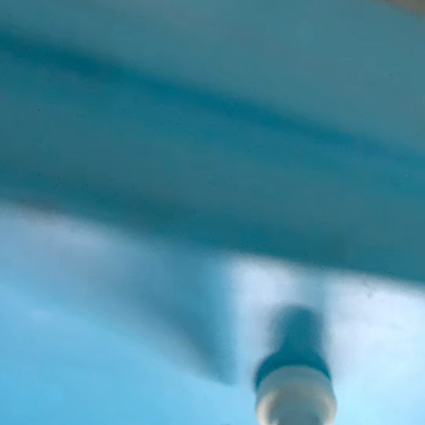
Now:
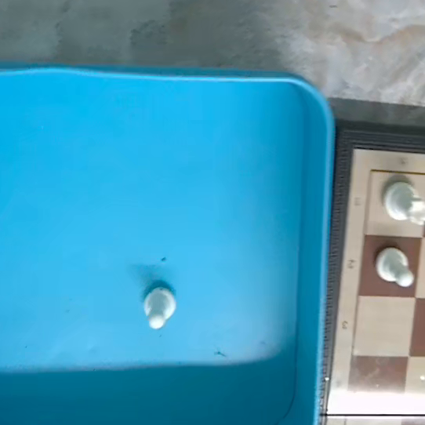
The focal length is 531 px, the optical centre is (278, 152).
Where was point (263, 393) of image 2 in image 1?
out of view
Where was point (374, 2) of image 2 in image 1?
out of view
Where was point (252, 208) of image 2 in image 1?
out of view
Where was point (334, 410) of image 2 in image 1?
out of view
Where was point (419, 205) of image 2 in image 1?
out of view
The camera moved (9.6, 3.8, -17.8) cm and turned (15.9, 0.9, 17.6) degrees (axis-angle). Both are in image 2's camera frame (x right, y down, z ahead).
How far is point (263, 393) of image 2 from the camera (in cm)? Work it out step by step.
In image 1: out of view, so can't triangulate
Depth by eye ≈ 28.8 cm
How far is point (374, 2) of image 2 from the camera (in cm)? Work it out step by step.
In image 1: out of view, so can't triangulate
Depth by eye ≈ 27.3 cm
